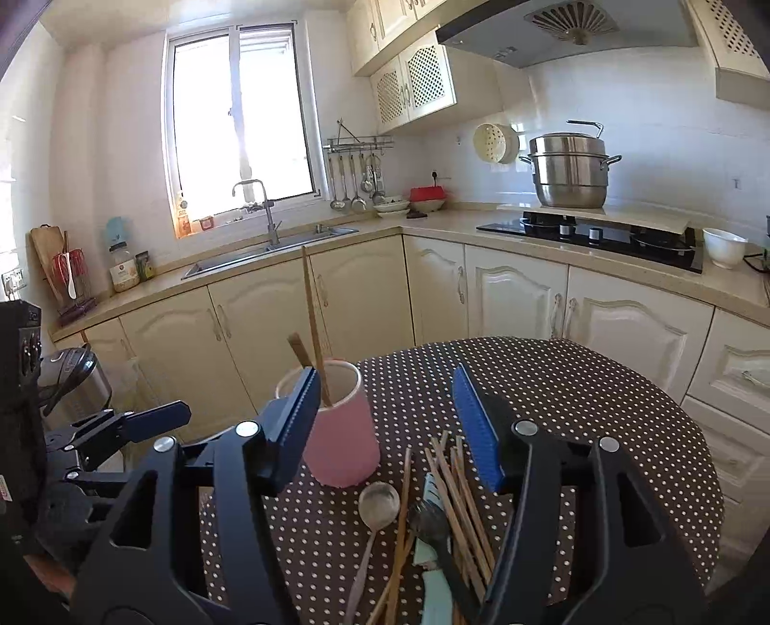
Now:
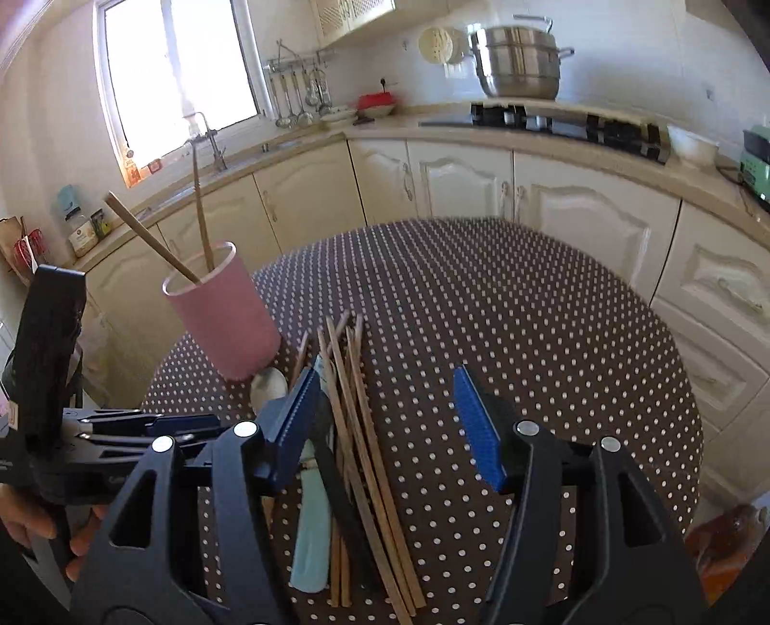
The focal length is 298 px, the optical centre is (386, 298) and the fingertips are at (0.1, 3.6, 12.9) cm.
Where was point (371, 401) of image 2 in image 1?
[479, 512]
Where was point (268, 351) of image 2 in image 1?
[370, 463]
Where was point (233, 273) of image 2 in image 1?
[361, 399]
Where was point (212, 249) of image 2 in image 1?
[324, 361]
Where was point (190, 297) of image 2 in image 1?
[325, 417]
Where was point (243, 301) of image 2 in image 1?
[363, 422]
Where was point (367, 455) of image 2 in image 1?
[483, 555]
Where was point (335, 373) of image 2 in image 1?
[446, 487]
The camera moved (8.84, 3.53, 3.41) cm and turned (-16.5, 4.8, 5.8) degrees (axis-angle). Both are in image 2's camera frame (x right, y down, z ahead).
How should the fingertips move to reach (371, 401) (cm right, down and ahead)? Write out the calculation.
Match in image 1: (479, 512)
Lens distortion: too large to triangulate
Depth by eye ≈ 21.6 cm
Right of the camera ≈ -1.2 cm
Down from the camera ≈ 7.8 cm
From the fingertips = (right, down, depth) - fingertips = (-1.2, 7.8, 21.6) - (0.1, 3.6, 12.9) = (-1.3, 4.2, 8.7) cm
Between the fingers? no
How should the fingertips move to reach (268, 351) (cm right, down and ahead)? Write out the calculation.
Match in image 1: (370, 463)
Lens distortion: too large to triangulate
Depth by eye ≈ 26.4 cm
Right of the camera ≈ -11.2 cm
Down from the camera ≈ 5.0 cm
From the fingertips = (right, down, depth) - fingertips = (-11.2, 5.0, 26.4) - (0.1, 3.6, 12.9) = (-11.3, 1.4, 13.5) cm
Between the fingers? no
